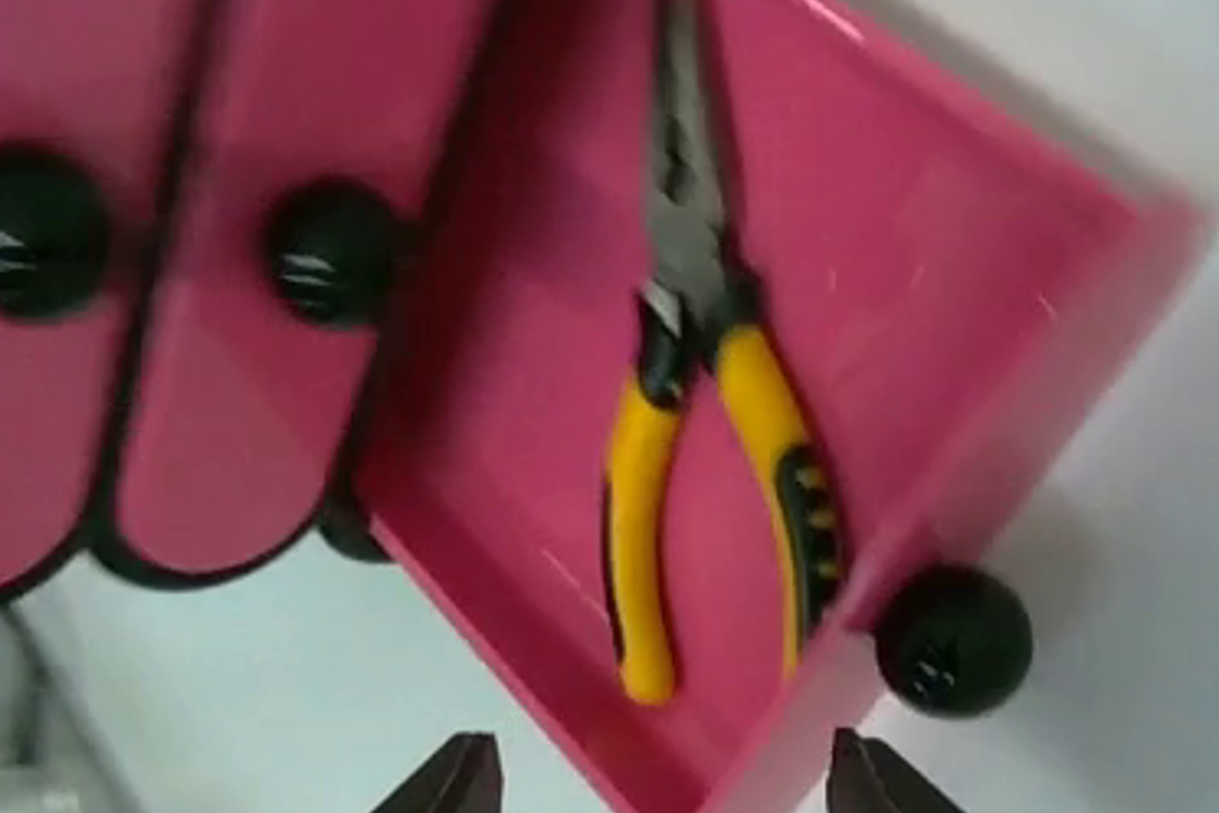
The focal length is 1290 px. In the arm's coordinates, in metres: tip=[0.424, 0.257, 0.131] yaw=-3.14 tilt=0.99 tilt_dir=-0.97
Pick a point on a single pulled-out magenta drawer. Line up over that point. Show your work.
Single pulled-out magenta drawer: pixel (991, 263)
Going straight down, the gripper lands at: (1124, 634)
Gap right in the picture ≈ -0.020 m
Gap up in the picture ≈ 0.072 m
Picture right, in the arm's axes = (cos(yaw), sin(yaw)) = (cos(-3.14), sin(-3.14)) = (-1.000, -0.002)
Picture up, in the arm's axes = (-sin(yaw), cos(yaw)) = (0.002, -1.000)
Move = gap right · picture right + gap up · picture up = -0.020 · (-1.000, -0.002) + 0.072 · (0.002, -1.000) = (0.020, -0.072) m
Goal = tip + move = (0.424, 0.257) + (0.020, -0.072) = (0.444, 0.185) m
Length of the move = √(0.020² + (-0.072)²) = 0.075 m
Lined up already (within 0.02 m)? 0.075 ≥ 0.02, so no
